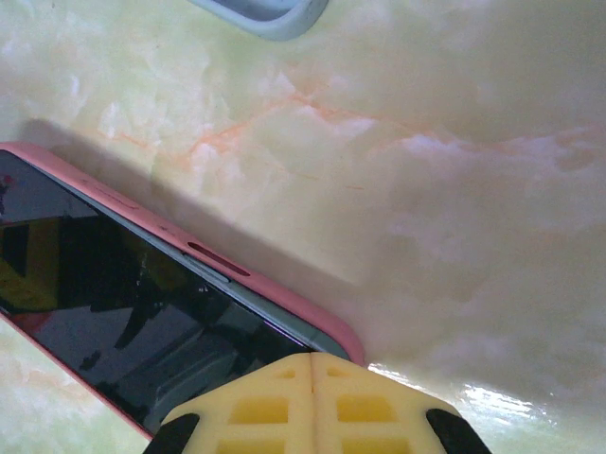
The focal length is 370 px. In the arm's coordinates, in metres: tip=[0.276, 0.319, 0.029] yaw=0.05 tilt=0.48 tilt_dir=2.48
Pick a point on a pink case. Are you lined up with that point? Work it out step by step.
Pink case: at (34, 155)
Going straight down, the gripper lands at: (334, 342)
Error right in the picture ≈ -0.102 m
Error up in the picture ≈ 0.060 m
Picture right, in the arm's axes = (cos(yaw), sin(yaw)) = (cos(0.05), sin(0.05)) = (0.999, 0.050)
Picture up, in the arm's axes = (-sin(yaw), cos(yaw)) = (-0.050, 0.999)
Move = error right × picture right + error up × picture up = -0.102 × (0.999, 0.050) + 0.060 × (-0.050, 0.999) = (-0.105, 0.055) m
Goal = tip + move = (0.276, 0.319) + (-0.105, 0.055) = (0.171, 0.374) m
Distance to move = √((-0.105)² + 0.055²) = 0.119 m
Lined up (within 0.02 m)? 0.119 ≥ 0.02, so no
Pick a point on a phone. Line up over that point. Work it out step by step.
Phone: at (148, 316)
Going straight down, the gripper lands at: (334, 342)
Error right in the picture ≈ -0.057 m
Error up in the picture ≈ 0.007 m
Picture right, in the arm's axes = (cos(yaw), sin(yaw)) = (cos(0.05), sin(0.05)) = (0.999, 0.050)
Picture up, in the arm's axes = (-sin(yaw), cos(yaw)) = (-0.050, 0.999)
Move = error right × picture right + error up × picture up = -0.057 × (0.999, 0.050) + 0.007 × (-0.050, 0.999) = (-0.057, 0.004) m
Goal = tip + move = (0.276, 0.319) + (-0.057, 0.004) = (0.219, 0.323) m
Distance to move = √((-0.057)² + 0.004²) = 0.057 m
Lined up to begin with (within 0.02 m)? 0.057 ≥ 0.02, so no
